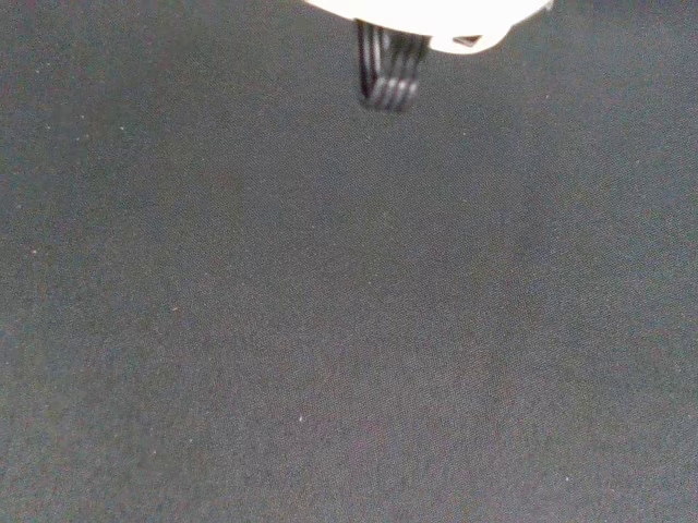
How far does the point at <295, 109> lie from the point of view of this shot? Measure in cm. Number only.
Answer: 25.5
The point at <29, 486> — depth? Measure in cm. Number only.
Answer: 25.0
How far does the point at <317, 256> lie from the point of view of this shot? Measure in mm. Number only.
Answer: 255
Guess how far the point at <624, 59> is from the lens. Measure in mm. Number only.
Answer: 261
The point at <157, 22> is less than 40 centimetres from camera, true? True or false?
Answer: True.
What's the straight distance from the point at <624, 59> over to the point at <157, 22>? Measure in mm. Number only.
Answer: 179
